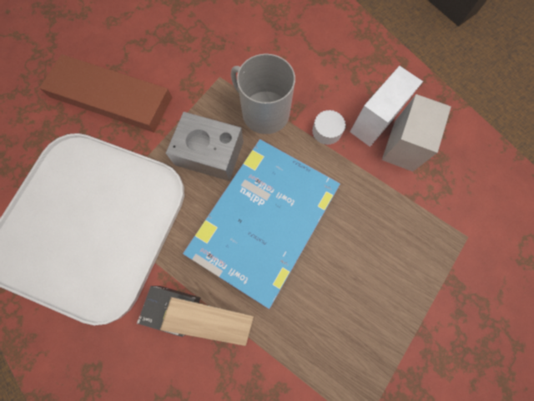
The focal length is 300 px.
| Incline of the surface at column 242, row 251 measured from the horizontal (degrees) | 0 |
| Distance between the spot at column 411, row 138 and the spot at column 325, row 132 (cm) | 14.4 |
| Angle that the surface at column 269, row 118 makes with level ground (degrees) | 89 |
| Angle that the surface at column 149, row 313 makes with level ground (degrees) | 0 |
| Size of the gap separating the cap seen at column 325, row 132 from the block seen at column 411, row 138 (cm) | 8.8 |
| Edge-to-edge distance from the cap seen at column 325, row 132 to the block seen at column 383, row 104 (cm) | 1.7 |
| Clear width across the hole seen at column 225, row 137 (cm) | 2.2 |
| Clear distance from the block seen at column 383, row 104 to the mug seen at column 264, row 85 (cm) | 12.1 |
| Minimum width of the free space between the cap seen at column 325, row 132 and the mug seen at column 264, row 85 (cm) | 5.0 |
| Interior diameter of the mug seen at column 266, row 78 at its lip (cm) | 9.2 |
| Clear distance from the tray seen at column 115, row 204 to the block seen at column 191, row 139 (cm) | 0.9 |
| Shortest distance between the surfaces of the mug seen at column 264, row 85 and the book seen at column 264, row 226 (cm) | 2.3 |
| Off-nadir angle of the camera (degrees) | 16 |
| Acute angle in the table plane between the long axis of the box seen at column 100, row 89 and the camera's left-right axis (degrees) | 20 |
